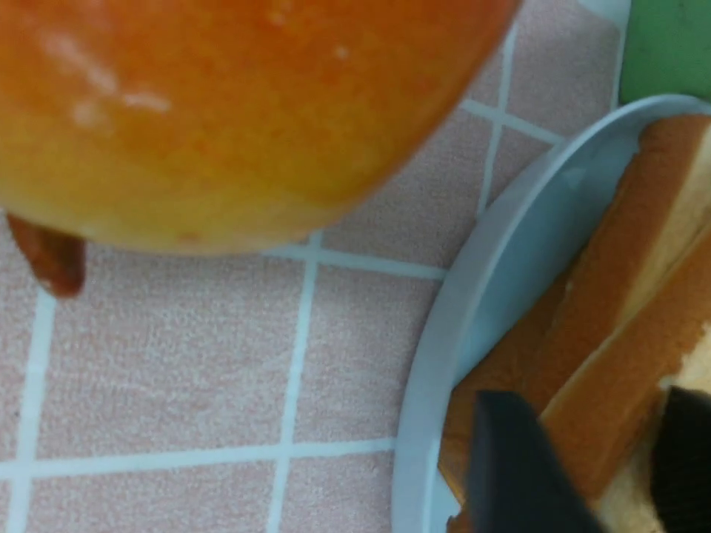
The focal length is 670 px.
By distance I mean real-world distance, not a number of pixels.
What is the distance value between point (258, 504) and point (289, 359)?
28mm

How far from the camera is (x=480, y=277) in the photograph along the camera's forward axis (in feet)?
0.456

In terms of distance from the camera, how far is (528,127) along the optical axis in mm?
167

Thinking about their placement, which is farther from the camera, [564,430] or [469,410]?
[469,410]

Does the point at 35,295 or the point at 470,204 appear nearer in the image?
the point at 35,295

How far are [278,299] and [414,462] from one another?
45mm

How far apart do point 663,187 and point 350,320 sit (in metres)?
0.079

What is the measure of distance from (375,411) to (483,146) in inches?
2.61

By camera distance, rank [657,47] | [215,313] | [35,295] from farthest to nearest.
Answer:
1. [657,47]
2. [215,313]
3. [35,295]

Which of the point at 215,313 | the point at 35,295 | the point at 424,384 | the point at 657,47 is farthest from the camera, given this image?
the point at 657,47

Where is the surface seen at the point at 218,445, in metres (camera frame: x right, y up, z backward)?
(-0.025, -0.032, -0.119)

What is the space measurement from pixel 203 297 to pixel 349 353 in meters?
0.036

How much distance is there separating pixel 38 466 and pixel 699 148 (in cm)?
15.1

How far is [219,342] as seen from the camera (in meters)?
0.117

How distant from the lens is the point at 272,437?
0.127 m

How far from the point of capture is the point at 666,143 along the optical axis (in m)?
0.161

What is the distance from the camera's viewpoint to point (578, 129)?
182 millimetres

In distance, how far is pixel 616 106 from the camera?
0.194m

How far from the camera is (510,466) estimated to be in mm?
94

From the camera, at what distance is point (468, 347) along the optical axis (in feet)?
0.494

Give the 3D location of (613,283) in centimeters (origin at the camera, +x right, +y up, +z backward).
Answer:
(5.6, -0.4, -14.8)

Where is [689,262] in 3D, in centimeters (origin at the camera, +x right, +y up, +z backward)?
(7.1, 0.1, -14.6)

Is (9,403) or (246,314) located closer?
(9,403)
